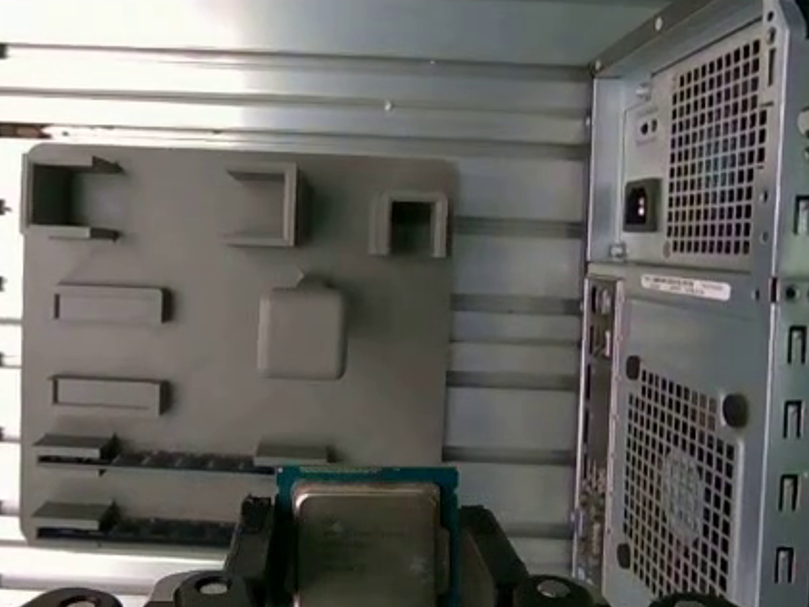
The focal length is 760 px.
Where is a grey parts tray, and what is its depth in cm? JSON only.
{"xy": [237, 312], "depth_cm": 38.8}
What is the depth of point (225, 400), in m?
0.391
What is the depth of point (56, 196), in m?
0.372
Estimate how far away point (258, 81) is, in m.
0.389
